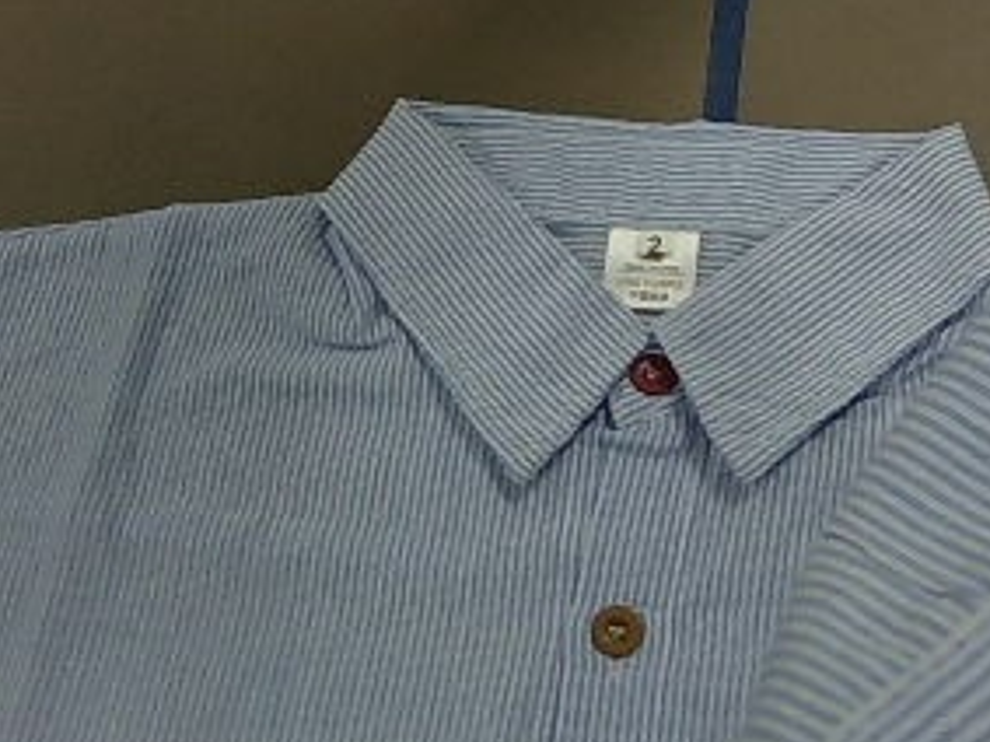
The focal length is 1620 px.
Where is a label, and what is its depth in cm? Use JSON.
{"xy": [648, 264], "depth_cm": 45.1}
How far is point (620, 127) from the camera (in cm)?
47.2
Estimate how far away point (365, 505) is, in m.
0.42
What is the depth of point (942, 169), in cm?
45.2
